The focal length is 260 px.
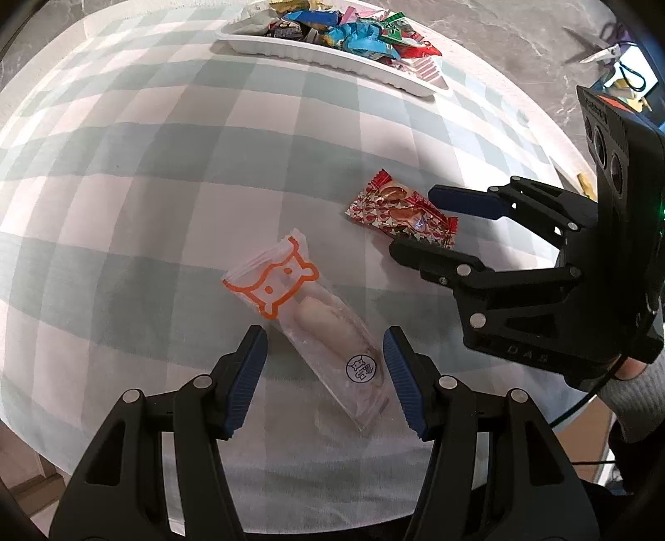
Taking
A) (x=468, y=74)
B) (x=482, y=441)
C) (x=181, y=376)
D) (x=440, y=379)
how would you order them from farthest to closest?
1. (x=468, y=74)
2. (x=482, y=441)
3. (x=181, y=376)
4. (x=440, y=379)

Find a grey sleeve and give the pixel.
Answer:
(636, 395)

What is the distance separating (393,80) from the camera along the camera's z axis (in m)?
0.249

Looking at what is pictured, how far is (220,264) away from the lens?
13.9 cm

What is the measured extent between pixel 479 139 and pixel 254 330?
373mm

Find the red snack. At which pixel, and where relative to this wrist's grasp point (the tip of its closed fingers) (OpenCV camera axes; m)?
(399, 212), offset (0.051, -0.073, 0.038)

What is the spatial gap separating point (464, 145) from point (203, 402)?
338 millimetres

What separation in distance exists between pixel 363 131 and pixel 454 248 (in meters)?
0.127

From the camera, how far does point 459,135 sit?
0.265 metres

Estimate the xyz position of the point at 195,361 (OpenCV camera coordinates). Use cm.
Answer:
(-6.8, 4.9, 11.8)

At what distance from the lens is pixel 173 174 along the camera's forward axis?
0.146 m

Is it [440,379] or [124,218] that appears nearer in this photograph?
[440,379]

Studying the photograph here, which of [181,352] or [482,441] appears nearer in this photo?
[181,352]

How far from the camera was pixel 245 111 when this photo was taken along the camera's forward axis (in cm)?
17.8

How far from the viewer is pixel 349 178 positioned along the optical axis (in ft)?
0.596

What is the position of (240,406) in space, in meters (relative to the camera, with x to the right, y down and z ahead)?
(-0.029, 0.047, 0.075)

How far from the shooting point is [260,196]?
0.158 m

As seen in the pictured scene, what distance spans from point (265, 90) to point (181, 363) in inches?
9.21

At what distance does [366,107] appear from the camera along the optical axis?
0.224 metres

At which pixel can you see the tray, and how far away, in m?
(333, 56), 0.223 m
